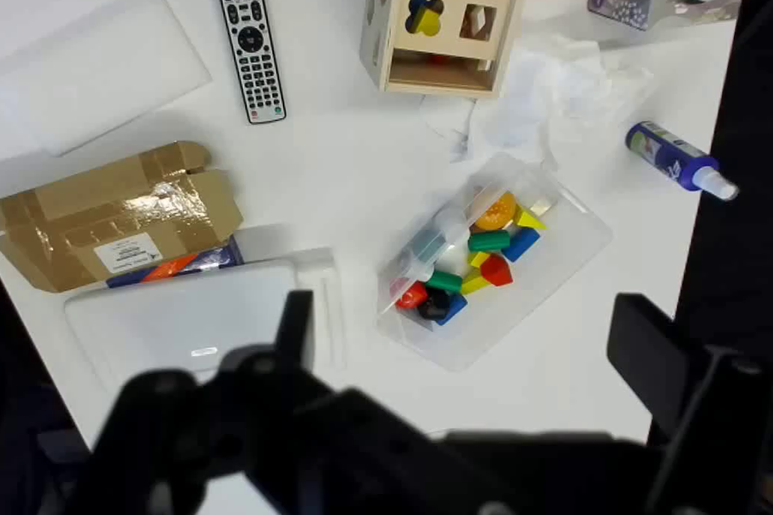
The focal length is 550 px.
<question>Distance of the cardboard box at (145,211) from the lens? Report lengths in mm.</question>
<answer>716 mm</answer>
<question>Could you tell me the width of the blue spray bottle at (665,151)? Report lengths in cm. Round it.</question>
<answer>5 cm</answer>
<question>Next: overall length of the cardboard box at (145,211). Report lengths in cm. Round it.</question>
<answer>30 cm</answer>
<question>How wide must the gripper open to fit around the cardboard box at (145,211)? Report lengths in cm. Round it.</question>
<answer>15 cm</answer>
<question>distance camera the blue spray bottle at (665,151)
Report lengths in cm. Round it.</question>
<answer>76 cm</answer>
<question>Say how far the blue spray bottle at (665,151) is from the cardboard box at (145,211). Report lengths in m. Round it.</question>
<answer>0.71 m</answer>
